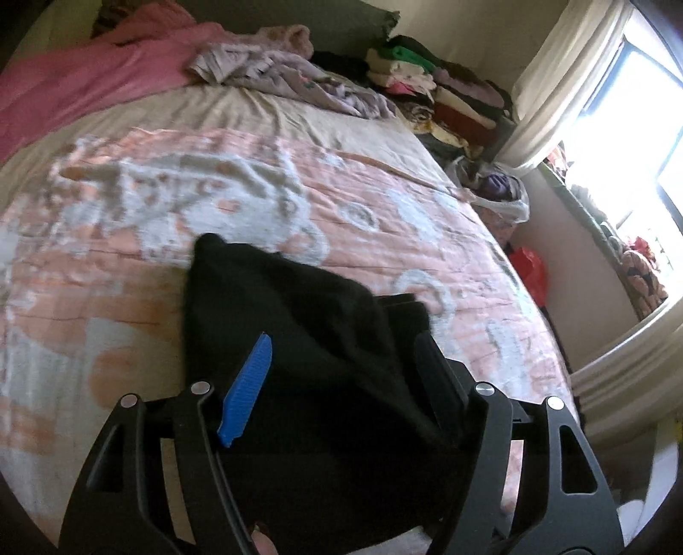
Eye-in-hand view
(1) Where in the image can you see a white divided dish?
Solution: white divided dish not found
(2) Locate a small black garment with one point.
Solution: (298,325)
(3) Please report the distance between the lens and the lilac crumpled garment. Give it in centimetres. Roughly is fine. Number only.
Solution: 63
